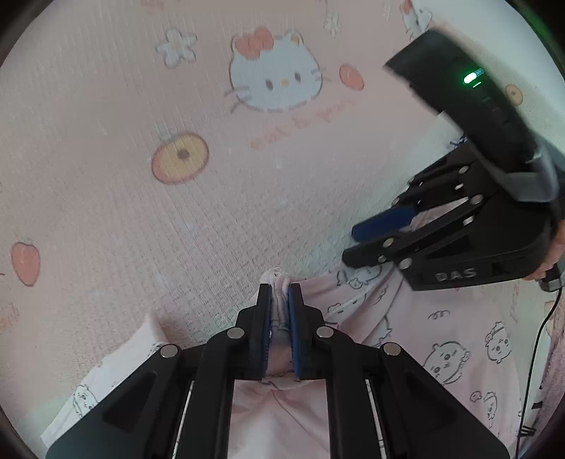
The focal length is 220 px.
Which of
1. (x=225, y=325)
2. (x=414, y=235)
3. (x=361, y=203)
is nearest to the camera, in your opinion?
(x=414, y=235)

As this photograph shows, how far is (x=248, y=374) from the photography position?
0.065m

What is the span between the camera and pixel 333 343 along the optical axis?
71 mm

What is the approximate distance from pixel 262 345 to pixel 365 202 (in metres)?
0.178

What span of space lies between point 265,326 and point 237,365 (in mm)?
24

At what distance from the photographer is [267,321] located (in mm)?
91

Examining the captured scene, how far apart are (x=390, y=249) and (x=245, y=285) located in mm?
108

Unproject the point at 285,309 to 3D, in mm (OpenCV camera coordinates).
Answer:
(2, 38, 107)

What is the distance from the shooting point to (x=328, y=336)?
0.246 ft

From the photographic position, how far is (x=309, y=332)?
8.2cm

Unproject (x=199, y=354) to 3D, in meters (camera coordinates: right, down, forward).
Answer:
(-0.030, 0.044, 0.069)

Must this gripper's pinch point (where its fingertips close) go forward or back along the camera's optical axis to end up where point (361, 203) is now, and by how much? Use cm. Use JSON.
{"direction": "forward", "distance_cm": 7.6}

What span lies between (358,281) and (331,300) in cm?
2.7

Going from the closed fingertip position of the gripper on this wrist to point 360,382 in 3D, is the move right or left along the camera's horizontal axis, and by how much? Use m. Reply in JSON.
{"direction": "right", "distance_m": 0.024}

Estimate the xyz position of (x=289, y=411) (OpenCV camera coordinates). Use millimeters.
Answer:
(5, 115, 108)

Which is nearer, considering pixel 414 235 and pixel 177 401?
pixel 177 401

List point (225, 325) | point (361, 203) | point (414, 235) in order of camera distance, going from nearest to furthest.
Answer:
1. point (414, 235)
2. point (225, 325)
3. point (361, 203)

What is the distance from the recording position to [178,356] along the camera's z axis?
0.207ft

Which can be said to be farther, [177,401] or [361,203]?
[361,203]

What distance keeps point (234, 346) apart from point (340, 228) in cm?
14.7

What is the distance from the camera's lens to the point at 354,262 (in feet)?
0.503

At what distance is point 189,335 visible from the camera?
0.143 meters

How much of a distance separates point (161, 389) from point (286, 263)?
0.134 metres

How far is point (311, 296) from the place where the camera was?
0.497ft

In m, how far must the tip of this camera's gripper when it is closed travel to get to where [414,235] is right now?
0.087

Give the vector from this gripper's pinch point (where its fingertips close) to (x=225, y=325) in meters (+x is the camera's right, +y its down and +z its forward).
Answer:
(-0.041, 0.031, 0.016)
